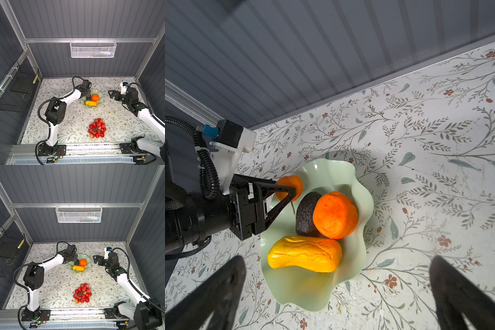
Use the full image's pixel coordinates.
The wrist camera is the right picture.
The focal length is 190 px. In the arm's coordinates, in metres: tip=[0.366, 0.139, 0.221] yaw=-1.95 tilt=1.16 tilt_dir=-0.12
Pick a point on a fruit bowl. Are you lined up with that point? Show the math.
Fruit bowl: at (326, 177)
Where the gripper would land if lowered vertically: (418, 287)
Error right in the picture: about -0.122 m
Error up in the picture: about 0.174 m
Picture right, in the arm's axes = (cos(yaw), sin(yaw)) = (cos(-1.95), sin(-1.95)) = (-0.370, -0.929)
Picture up, in the arm's axes = (-sin(yaw), cos(yaw)) = (0.929, -0.370)
Move = error right * picture right + error up * picture up = -0.122 * (-0.370, -0.929) + 0.174 * (0.929, -0.370) = (0.207, 0.049) m
Goal = tip + move = (0.366, 0.139) + (0.207, 0.049) = (0.573, 0.188) m
Distance to move = sqrt(0.207^2 + 0.049^2) = 0.213 m
Lined up (within 0.02 m)? 0.213 >= 0.02, so no
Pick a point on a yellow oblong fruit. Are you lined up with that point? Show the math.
Yellow oblong fruit: at (305, 254)
Where the gripper would land if lowered vertically: (418, 287)
Error right in the picture: about -0.147 m
Error up in the picture: about 0.044 m
Picture right, in the arm's axes = (cos(yaw), sin(yaw)) = (cos(-1.95), sin(-1.95)) = (-0.370, -0.929)
Picture up, in the arm's axes = (-sin(yaw), cos(yaw)) = (0.929, -0.370)
Move = error right * picture right + error up * picture up = -0.147 * (-0.370, -0.929) + 0.044 * (0.929, -0.370) = (0.095, 0.120) m
Goal = tip + move = (0.366, 0.139) + (0.095, 0.120) = (0.461, 0.259) m
Distance to move = sqrt(0.095^2 + 0.120^2) = 0.153 m
Lined up (within 0.02 m)? 0.153 >= 0.02, so no
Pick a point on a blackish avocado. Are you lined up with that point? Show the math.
Blackish avocado: at (308, 214)
Where the gripper would land if lowered vertically: (418, 287)
Error right in the picture: about -0.154 m
Error up in the picture: about 0.109 m
Picture right, in the arm's axes = (cos(yaw), sin(yaw)) = (cos(-1.95), sin(-1.95)) = (-0.370, -0.929)
Picture up, in the arm's axes = (-sin(yaw), cos(yaw)) = (0.929, -0.370)
Move = error right * picture right + error up * picture up = -0.154 * (-0.370, -0.929) + 0.109 * (0.929, -0.370) = (0.158, 0.103) m
Goal = tip + move = (0.366, 0.139) + (0.158, 0.103) = (0.524, 0.242) m
Distance to move = sqrt(0.158^2 + 0.103^2) = 0.189 m
Lined up (within 0.02 m)? 0.189 >= 0.02, so no
